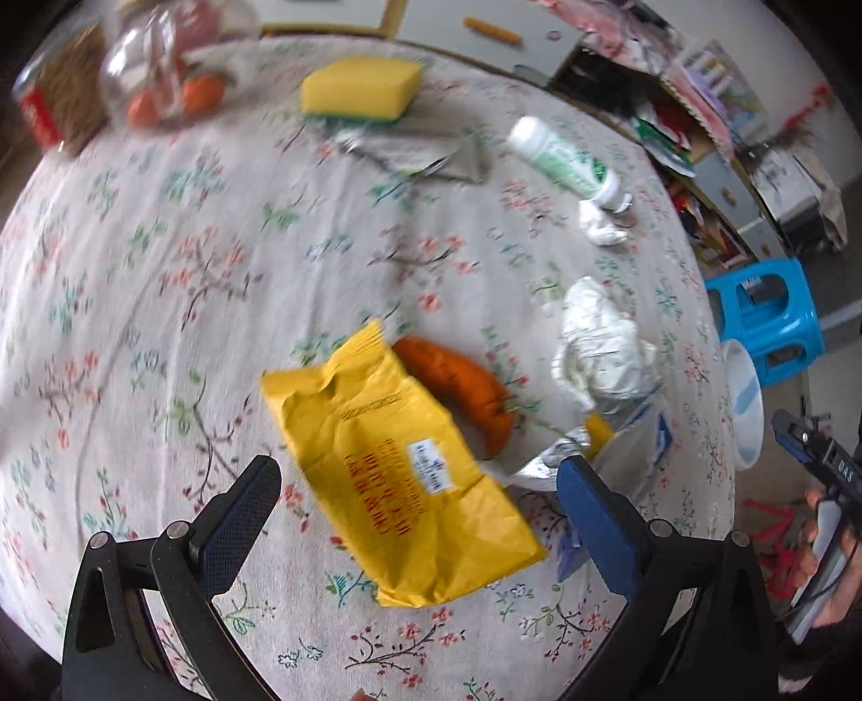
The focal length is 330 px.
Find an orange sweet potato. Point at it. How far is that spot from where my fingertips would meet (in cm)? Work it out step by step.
Where the fingertips would meet: at (421, 448), depth ≈ 13.1 cm
Orange sweet potato: at (458, 383), depth ≈ 14.7 cm
Ahead = object depth - fingertip depth = 14.7 - 13.1 = 1.6 cm
Right of the fingertips ≈ 1.7 cm
Down from the fingertips ≈ -2.6 cm
Straight-line distance = √(ahead² + right² + down²) = √(1.6² + 1.7² + (-2.6)²) = 3.5 cm
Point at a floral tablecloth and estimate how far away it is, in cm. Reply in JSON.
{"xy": [161, 269], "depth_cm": 12.8}
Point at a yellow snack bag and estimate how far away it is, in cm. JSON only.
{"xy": [398, 474], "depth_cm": 12.1}
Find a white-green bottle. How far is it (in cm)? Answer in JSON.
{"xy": [560, 156], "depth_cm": 20.7}
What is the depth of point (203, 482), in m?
0.115
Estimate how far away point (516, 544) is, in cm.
11.2
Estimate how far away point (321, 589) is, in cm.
11.7
